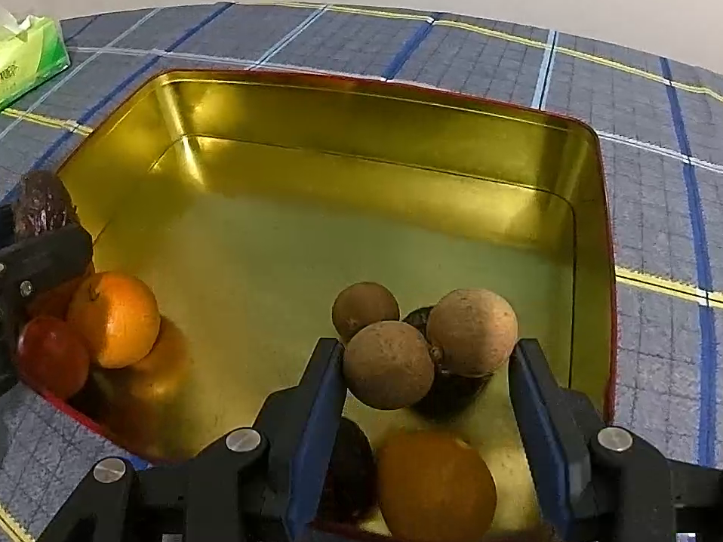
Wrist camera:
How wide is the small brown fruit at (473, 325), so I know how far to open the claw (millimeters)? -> That'd be about 23 mm.
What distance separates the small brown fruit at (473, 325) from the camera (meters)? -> Looks like 0.112 m.
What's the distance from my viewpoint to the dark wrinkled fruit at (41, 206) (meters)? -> The dark wrinkled fruit at (41, 206) sits about 0.120 m away.
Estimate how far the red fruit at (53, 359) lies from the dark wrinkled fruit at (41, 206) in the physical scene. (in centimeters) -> The distance is about 5.3 cm.
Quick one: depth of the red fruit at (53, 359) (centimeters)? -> The depth is 11.7 cm.
